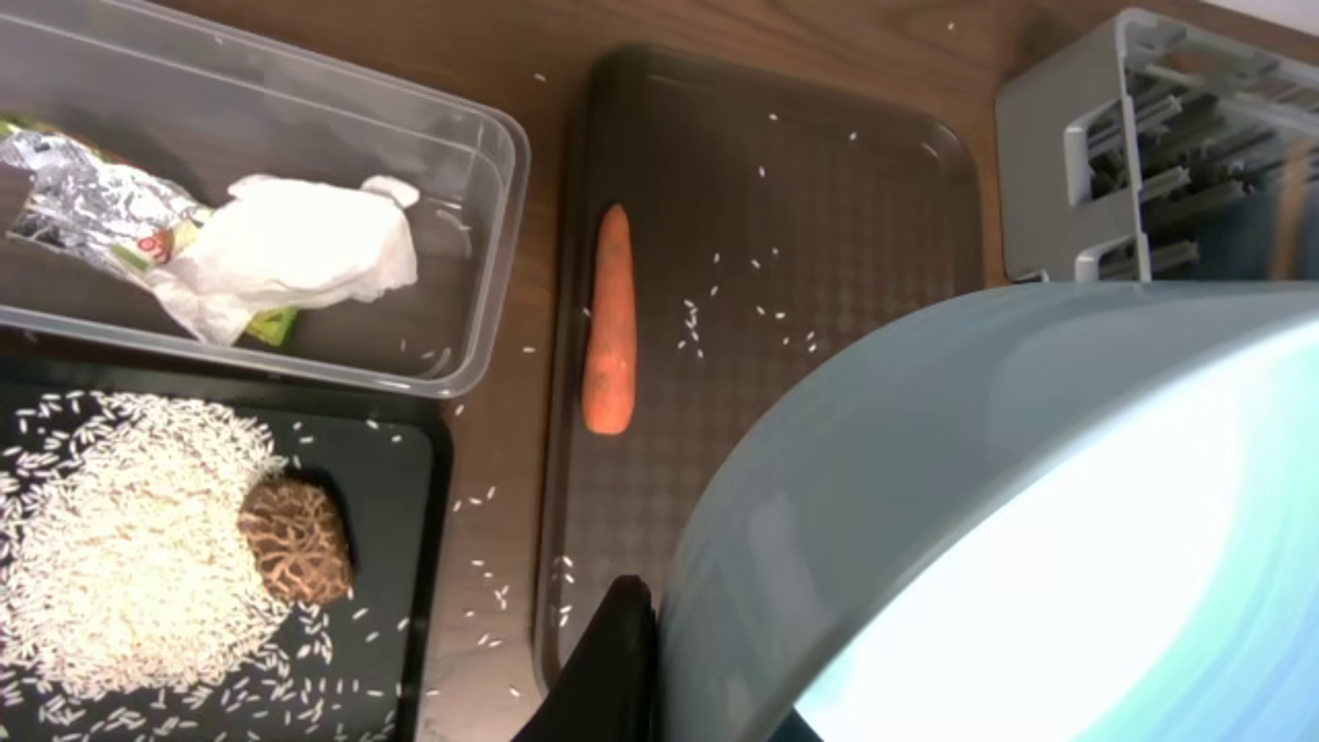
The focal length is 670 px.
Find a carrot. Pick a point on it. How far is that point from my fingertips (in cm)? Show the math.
Where the fingertips would meet: pixel (657, 608), depth ≈ 9.5 cm
Carrot: pixel (611, 349), depth ≈ 36.9 cm
Ahead = object depth - fingertip depth = 36.9 - 9.5 = 27.4 cm
Right of the fingertips ≈ -2.8 cm
Down from the fingertips ≈ -4.6 cm
Total distance = sqrt(ahead^2 + right^2 + down^2) = sqrt(27.4^2 + (-2.8)^2 + (-4.6)^2) = 27.9 cm
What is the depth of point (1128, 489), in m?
0.106
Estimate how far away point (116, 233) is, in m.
0.306
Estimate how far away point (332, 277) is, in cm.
32.6
